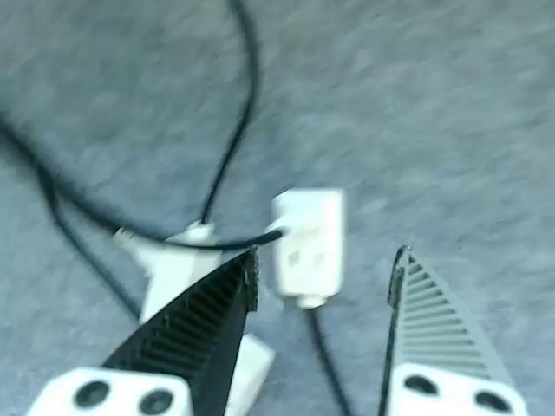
depth of the plug seen at column 168, row 264	8 in
distance from camera to the spot at pixel column 137, row 189	10 in
sensor-to-socket seen at column 309, row 247 distance	8 in
